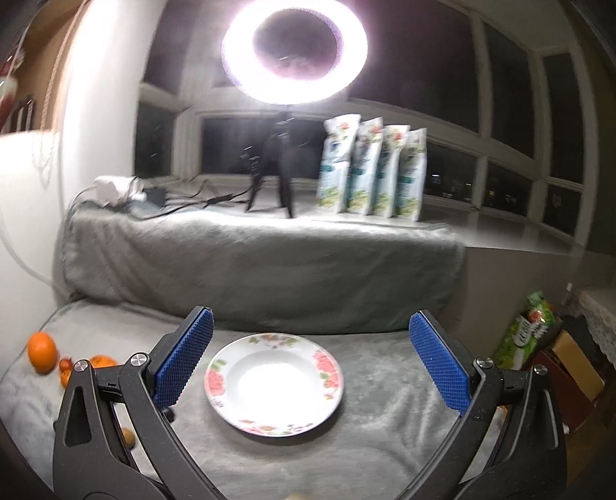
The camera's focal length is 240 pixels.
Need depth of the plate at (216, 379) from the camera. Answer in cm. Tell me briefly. Depth: 25.7 cm.
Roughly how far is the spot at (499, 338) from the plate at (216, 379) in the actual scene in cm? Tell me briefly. approx 73.1 cm
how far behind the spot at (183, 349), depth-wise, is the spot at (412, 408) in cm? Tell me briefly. 16.7 cm farther.
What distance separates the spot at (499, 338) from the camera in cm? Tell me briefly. Looks like 49.2 cm.
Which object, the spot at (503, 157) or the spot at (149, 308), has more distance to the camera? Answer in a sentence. The spot at (503, 157) is deeper.
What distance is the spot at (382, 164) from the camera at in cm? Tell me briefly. Approximately 50.6 cm.
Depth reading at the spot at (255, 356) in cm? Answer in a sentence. I'd say 32.3 cm.
